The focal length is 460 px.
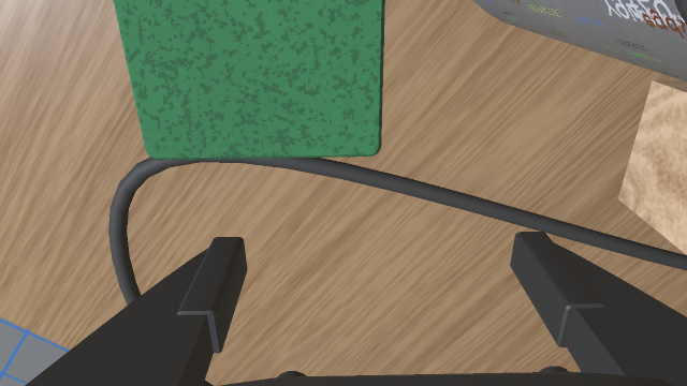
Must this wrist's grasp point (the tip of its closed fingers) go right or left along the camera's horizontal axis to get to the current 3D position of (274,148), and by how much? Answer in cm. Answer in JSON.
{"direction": "left", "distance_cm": 3.0}

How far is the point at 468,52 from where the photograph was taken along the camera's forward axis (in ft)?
0.510

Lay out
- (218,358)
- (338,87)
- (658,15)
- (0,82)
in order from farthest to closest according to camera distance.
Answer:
(218,358) → (0,82) → (338,87) → (658,15)

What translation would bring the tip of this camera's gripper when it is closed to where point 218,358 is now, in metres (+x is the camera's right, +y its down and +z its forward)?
(-0.069, 0.061, 0.085)

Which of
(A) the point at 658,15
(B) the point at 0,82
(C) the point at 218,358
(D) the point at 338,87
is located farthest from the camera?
(C) the point at 218,358

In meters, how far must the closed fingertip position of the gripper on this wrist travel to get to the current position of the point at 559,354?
0.141

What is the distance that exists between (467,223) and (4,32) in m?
0.177

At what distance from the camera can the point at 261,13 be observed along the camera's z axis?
0.118 metres

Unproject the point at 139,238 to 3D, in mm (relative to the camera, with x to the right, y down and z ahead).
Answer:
(-83, 19, 186)

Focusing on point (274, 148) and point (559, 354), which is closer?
point (274, 148)

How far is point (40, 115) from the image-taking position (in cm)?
16.3

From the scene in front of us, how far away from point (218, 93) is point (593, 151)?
13.7 centimetres

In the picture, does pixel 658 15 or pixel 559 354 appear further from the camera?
pixel 559 354

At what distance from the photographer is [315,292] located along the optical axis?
0.199m

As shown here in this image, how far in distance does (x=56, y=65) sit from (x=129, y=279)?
8.6 centimetres

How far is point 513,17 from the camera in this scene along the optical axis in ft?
0.393

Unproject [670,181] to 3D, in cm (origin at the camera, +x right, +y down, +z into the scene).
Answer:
(10.8, -0.4, 15.1)

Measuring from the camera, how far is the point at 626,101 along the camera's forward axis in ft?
0.538

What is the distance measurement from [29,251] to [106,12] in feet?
0.345

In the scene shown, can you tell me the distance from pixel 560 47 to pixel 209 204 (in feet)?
0.456

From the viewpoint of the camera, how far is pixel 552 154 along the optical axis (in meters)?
0.172

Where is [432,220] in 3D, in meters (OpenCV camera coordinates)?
(0.036, 0.011, 0.184)

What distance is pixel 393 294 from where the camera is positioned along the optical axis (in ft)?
0.657

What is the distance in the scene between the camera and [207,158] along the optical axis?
0.136 meters

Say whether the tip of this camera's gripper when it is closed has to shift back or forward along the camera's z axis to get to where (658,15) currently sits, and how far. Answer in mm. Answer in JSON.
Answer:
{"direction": "back", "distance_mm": 74}

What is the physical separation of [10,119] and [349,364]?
171 millimetres
